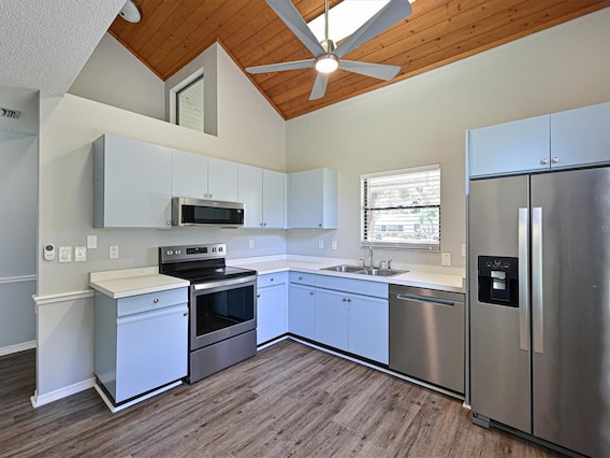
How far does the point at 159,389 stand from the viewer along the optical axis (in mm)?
2437

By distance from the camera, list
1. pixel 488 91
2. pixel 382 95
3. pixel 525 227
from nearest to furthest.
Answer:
pixel 525 227
pixel 488 91
pixel 382 95

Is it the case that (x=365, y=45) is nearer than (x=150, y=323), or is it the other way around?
(x=150, y=323)

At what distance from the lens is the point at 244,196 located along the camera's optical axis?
3.52 meters

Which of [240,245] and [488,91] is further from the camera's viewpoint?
[240,245]

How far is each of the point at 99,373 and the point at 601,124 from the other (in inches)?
161

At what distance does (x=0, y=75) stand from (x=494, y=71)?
3.97 metres

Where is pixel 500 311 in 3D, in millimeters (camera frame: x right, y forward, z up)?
(1361, 2075, -573)

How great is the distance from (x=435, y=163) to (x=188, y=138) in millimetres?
2762

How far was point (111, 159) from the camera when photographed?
2.39m

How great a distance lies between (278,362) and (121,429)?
1.44 metres

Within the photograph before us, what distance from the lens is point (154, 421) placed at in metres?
2.10

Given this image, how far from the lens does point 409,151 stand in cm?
332

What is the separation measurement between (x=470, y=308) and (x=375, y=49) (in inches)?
105

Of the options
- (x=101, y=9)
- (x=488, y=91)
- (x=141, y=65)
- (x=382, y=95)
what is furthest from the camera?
(x=141, y=65)

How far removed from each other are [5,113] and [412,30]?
154 inches

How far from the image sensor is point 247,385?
2602 mm

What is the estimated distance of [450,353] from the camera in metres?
2.45

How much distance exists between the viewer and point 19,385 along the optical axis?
252cm

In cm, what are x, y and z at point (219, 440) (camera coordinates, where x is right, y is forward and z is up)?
(-58, 195, -142)

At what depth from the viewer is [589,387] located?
1774 millimetres

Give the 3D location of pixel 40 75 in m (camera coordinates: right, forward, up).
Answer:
(-1.88, 2.00, 1.08)
